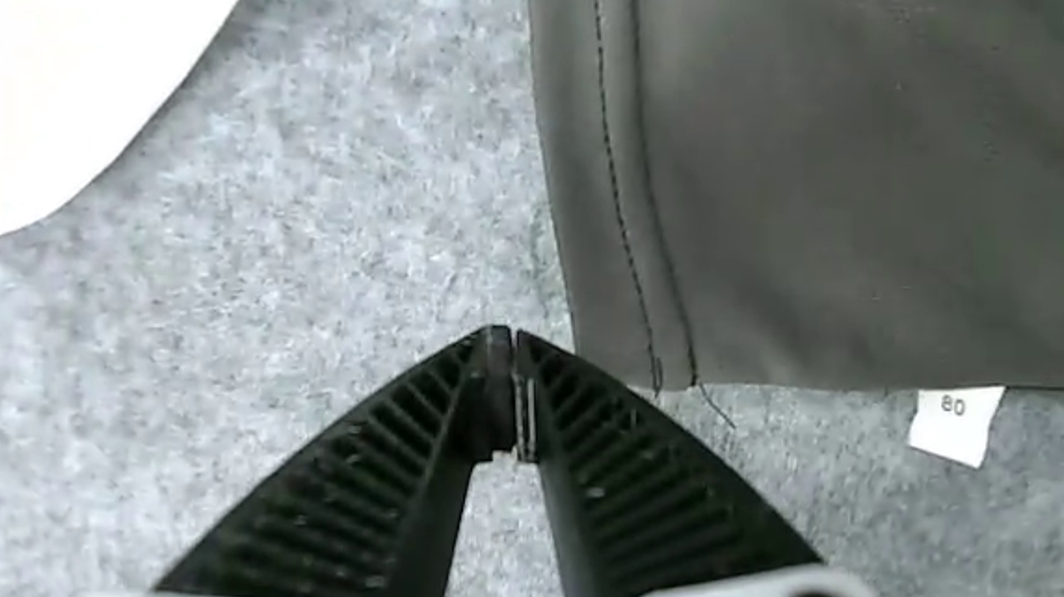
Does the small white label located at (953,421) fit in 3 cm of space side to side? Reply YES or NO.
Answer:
YES.
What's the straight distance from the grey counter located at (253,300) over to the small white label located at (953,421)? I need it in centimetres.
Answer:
13.8
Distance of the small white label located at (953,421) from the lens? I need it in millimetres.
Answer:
166
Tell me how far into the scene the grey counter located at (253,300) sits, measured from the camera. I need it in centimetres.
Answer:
16.4
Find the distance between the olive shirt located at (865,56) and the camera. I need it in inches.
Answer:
6.0
